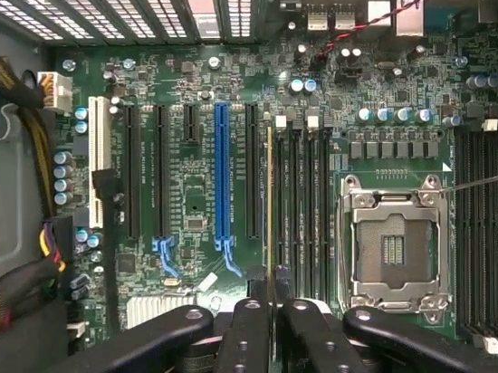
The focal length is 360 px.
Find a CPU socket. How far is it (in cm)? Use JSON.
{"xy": [391, 247], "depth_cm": 24.3}
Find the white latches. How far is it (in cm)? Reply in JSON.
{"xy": [311, 122], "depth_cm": 22.6}
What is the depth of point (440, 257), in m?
0.242
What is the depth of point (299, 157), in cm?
24.3
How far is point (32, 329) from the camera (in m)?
0.189
